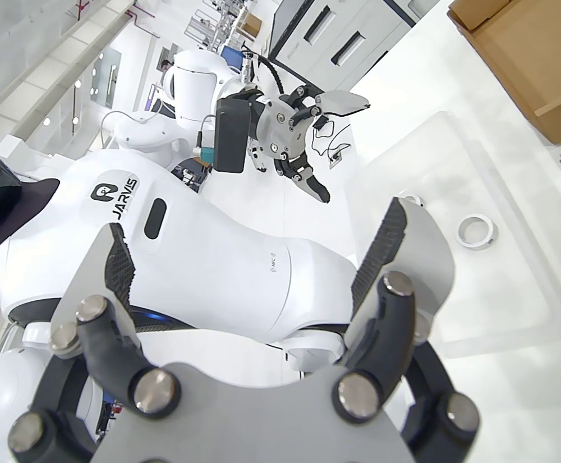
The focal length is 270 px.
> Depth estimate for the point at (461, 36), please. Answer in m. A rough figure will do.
The point at (461, 36) sits about 0.49 meters away.
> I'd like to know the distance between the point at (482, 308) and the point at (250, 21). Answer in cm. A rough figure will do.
461 centimeters
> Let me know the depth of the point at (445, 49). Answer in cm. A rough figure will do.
Somewhere near 52 centimeters.
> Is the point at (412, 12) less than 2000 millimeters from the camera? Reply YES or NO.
YES.
